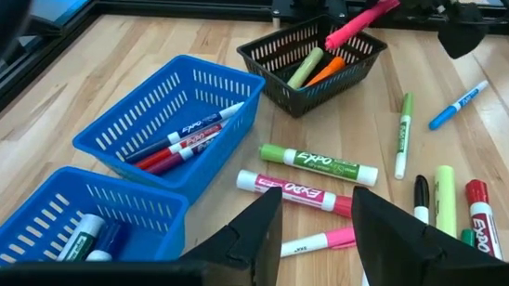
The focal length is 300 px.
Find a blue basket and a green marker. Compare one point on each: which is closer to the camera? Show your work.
Blue basket: pixel (195, 86), depth ~ 35.8 cm
Green marker: pixel (332, 166), depth ~ 29.6 cm
Depths: 29.6 < 35.8
Closer: green marker
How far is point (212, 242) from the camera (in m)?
0.065
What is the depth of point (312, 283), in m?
0.238
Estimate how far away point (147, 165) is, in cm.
29.6
